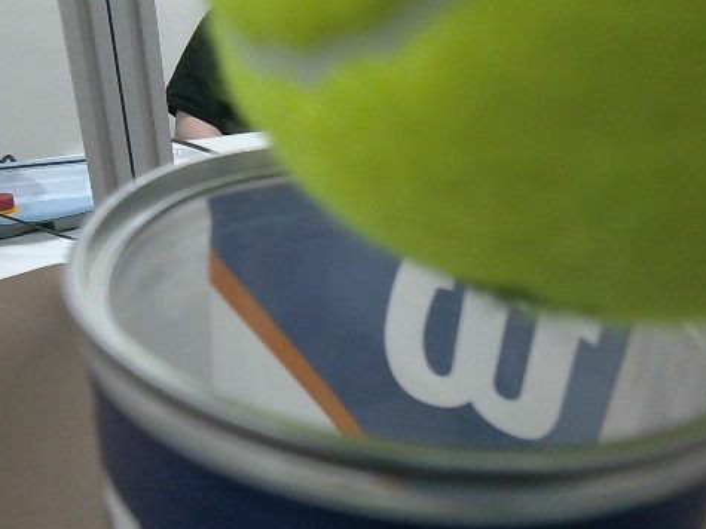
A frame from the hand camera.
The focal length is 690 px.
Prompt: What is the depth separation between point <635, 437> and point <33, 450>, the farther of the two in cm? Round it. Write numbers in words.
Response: Nineteen centimetres.

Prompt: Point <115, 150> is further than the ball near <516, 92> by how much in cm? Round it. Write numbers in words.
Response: Forty centimetres.

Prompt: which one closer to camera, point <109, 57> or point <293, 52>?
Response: Point <293, 52>.

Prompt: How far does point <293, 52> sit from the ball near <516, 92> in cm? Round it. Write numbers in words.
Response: Four centimetres.

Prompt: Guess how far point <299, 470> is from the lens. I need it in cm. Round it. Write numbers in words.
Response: Ten centimetres.

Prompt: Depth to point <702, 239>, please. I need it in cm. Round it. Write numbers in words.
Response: Ten centimetres.

